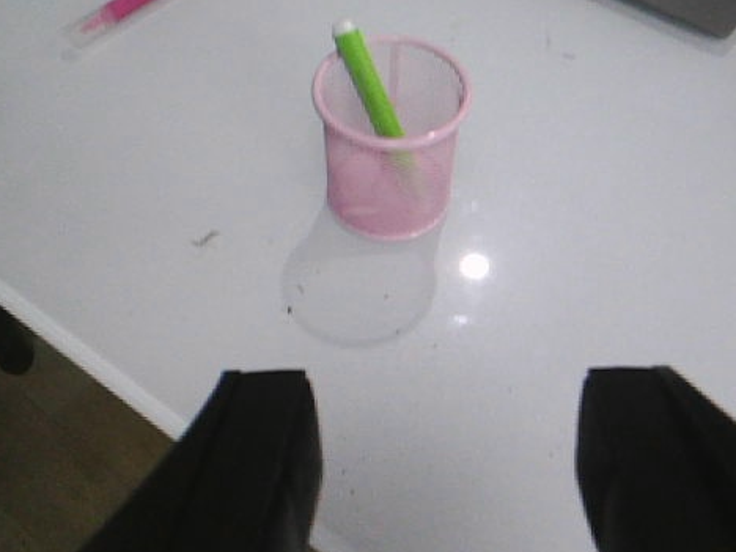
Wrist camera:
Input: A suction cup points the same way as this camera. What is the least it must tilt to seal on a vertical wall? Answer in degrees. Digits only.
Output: 58
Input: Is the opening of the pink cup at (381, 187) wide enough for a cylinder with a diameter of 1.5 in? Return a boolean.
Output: True
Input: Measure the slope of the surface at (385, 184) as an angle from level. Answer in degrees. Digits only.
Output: 87
